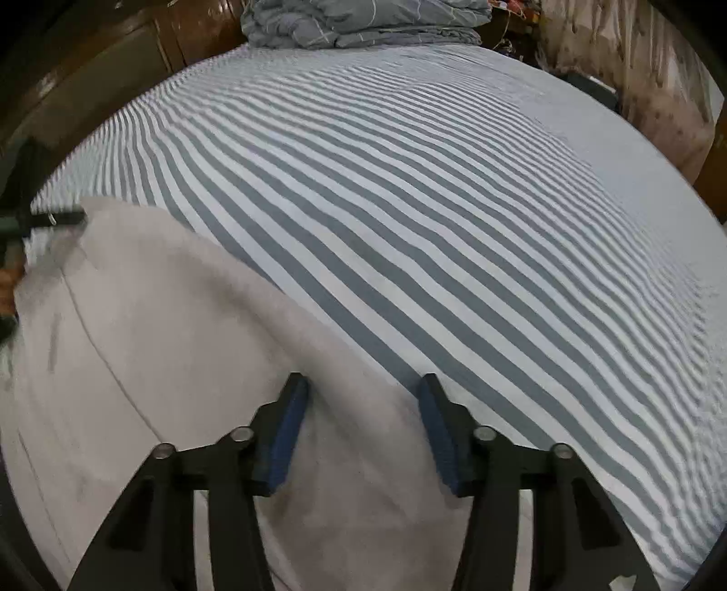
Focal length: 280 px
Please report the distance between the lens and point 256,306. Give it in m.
Approx. 0.139 m.
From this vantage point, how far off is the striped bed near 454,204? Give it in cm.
Approx. 17.6 cm.
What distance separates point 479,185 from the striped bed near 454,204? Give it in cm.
Approx. 3.6 cm.
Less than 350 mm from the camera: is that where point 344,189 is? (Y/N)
Y.
